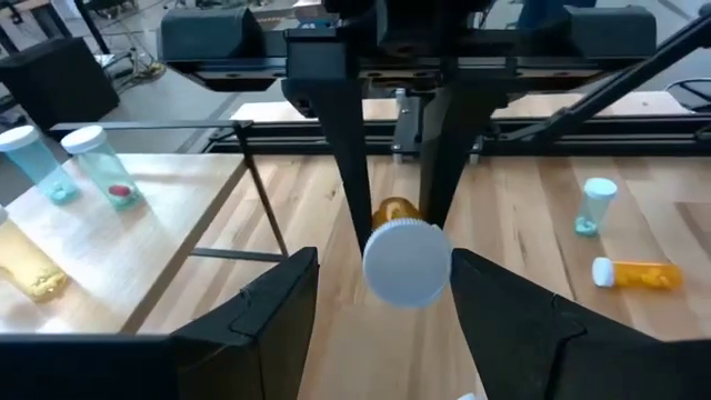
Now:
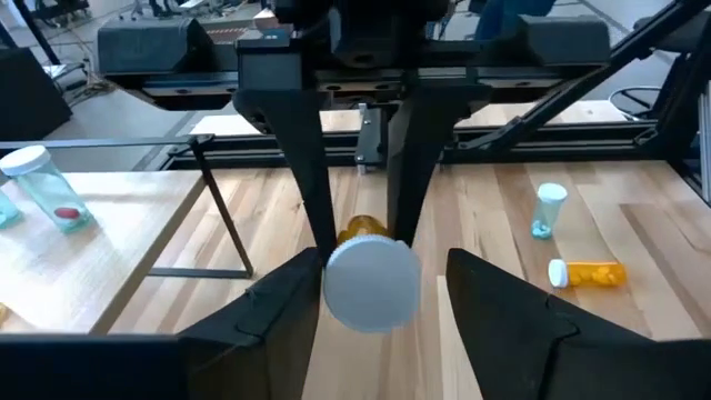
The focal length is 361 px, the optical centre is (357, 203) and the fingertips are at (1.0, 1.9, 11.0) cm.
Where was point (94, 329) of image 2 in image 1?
[142, 303]
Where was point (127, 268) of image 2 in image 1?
[172, 246]
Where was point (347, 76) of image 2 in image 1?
[387, 63]
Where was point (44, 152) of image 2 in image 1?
[101, 132]
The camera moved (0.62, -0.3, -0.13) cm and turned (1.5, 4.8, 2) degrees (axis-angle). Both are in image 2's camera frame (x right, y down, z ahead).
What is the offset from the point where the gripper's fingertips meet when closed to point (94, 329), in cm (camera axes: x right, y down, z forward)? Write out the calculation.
Same point in image 1: (142, 303)
Lens distortion: small
Corrected for the turn = (142, 303) rotated by (-1.5, -4.8, -2) degrees = (101, 328)
Disparity in x = 101 - 94 = 7 px, too small to triangulate
Estimated depth ≈ 20.1 cm
Right of the camera ≈ -14.8 cm
Down from the camera ≈ 7.1 cm
From the fingertips = (right, down, depth) - fingertips = (-14.8, 7.1, 20.1) - (1.0, 1.9, 11.0) = (-15.8, 5.2, 9.1) cm
Between the fingers? no
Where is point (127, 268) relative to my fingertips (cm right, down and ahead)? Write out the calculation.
Same point in image 1: (172, 246)
Lens distortion: small
Corrected for the turn = (172, 246) rotated by (-1.5, -4.8, -2) degrees = (133, 265)
Disparity in x = 133 - 127 = 6 px, too small to triangulate
Estimated depth ≈ 23.2 cm
Right of the camera ≈ -15.0 cm
Down from the camera ≈ 4.2 cm
From the fingertips = (right, down, depth) - fingertips = (-15.0, 4.2, 23.2) - (1.0, 1.9, 11.0) = (-16.0, 2.3, 12.2) cm
Between the fingers? no
